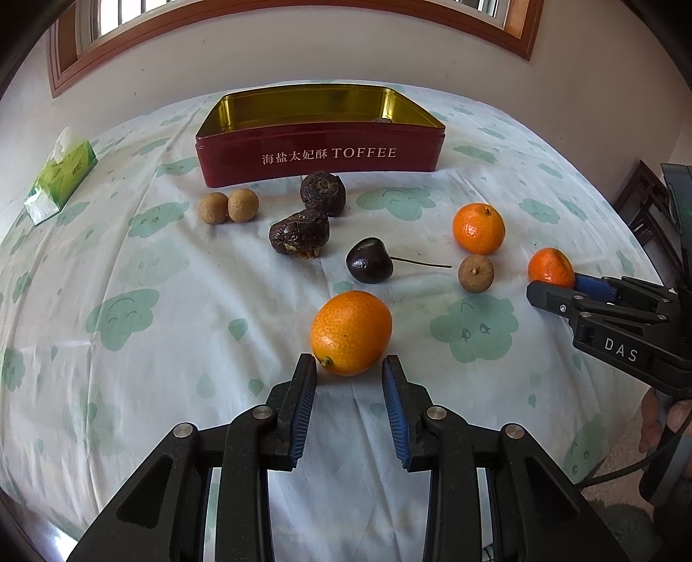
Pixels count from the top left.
Operator: Which of the dark wrinkled fruit located at column 323, row 192 or the orange located at column 351, row 328 could a straight wire from the camera reach only using the longer length?
Robot: The dark wrinkled fruit.
Operator: Judging sizes from this photo as if everything were the same distance away, would you underestimate or overestimate the size of the orange located at column 351, row 328 relative to the dark wrinkled fruit located at column 323, row 192?
Robot: Overestimate.
